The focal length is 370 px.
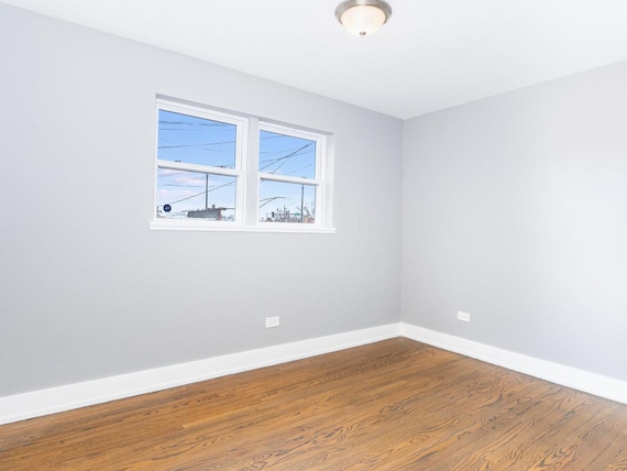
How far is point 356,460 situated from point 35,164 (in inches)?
105

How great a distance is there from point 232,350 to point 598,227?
3.17 meters

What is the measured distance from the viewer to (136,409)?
2510 mm

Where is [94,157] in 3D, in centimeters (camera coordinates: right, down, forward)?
(-153, -54, 258)

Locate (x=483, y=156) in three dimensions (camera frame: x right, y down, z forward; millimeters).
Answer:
(1719, -795, 3675)

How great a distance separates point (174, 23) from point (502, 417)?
345 cm

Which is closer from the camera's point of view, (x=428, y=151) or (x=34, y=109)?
(x=34, y=109)

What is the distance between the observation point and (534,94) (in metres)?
3.28

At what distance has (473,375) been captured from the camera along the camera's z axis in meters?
3.20

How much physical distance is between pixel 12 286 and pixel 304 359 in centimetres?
235

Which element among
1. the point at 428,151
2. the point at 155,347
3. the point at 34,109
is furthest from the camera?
the point at 428,151

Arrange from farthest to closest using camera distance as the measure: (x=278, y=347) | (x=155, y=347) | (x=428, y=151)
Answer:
(x=428, y=151), (x=278, y=347), (x=155, y=347)

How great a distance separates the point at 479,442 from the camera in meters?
2.16

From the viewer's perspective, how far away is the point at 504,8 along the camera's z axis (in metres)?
2.19

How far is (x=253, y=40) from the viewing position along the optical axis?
2662 mm

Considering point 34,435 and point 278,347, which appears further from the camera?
point 278,347

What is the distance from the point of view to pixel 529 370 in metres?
3.26

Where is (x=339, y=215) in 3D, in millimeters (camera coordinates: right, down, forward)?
(276, -216, 3885)

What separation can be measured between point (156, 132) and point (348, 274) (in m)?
2.29

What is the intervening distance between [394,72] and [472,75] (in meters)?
0.68

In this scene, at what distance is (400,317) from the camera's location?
4.44 metres

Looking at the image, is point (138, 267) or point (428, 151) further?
point (428, 151)

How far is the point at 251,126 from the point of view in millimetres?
3328
